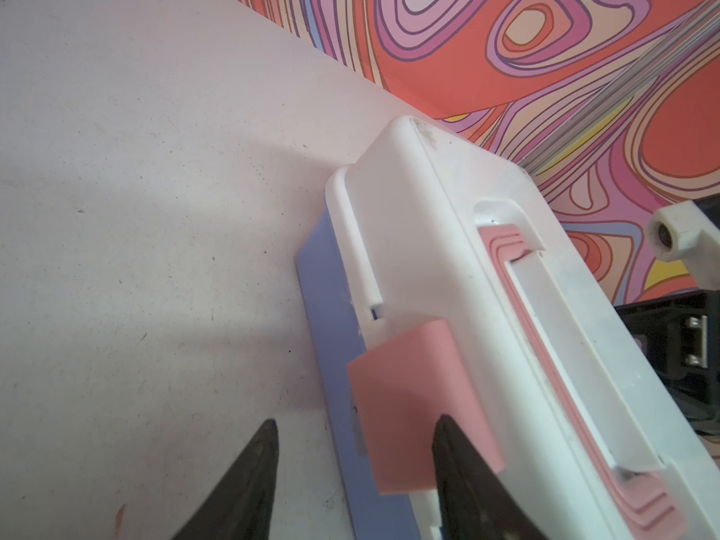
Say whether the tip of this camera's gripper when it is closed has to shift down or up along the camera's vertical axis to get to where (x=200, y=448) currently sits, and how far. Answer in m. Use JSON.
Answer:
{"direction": "down", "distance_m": 0.031}

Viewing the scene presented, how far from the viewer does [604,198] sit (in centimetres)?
62.1

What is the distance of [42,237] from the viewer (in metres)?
0.15

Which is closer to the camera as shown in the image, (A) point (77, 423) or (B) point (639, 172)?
(A) point (77, 423)

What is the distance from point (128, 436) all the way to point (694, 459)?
0.26 m

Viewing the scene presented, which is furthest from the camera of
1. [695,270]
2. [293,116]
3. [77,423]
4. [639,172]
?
[639,172]

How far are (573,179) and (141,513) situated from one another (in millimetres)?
841

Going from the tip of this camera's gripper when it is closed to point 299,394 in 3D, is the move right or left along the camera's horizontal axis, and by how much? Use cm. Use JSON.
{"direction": "left", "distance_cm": 3.5}

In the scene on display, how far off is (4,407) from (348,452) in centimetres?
15.2

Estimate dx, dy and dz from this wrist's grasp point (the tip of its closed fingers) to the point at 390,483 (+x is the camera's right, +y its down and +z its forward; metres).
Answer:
(0.012, 0.018, 0.009)

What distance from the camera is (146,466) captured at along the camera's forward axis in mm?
133

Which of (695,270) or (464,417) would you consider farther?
(695,270)

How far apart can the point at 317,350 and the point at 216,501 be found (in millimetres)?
137

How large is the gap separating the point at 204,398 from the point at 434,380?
0.12 metres

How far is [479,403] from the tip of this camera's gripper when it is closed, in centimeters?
4.2

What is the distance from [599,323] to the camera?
163mm

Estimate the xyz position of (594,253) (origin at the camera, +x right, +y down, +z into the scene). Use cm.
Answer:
(47.9, -3.2, 62.1)

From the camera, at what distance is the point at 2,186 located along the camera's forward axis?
0.15m

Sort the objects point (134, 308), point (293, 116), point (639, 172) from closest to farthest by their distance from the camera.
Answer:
point (134, 308), point (293, 116), point (639, 172)

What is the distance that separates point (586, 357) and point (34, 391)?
0.24 meters

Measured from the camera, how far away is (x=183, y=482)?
13.7cm

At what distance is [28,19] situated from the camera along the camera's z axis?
0.662ft

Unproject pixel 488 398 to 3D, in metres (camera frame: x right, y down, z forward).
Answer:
(0.042, 0.040, 0.101)

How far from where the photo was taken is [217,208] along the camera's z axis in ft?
0.70

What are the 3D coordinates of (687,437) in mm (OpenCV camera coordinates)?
(162, 77, 152)

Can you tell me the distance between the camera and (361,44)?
479mm
